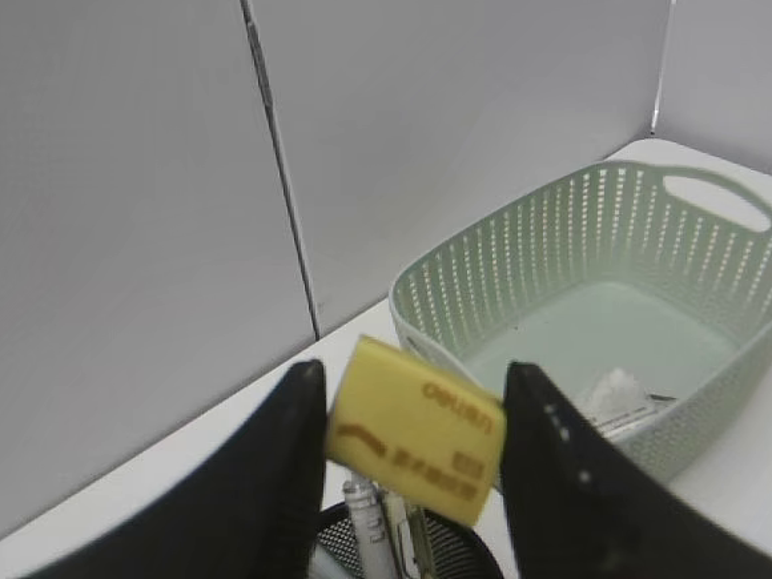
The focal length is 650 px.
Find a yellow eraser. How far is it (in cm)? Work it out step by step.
Position in the image: (421, 431)
Edges: (338, 393), (497, 468)
Size in the image = sqrt((497 - 338)**2 + (468 - 393)**2) = 176 px
Actual size ~ 3.0 cm
Depth = focal length * actual size / size in the image = 650 * 3.0 / 176 = 11.1 cm
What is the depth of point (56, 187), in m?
0.293
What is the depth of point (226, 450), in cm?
8.7
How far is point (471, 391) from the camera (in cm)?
11.4
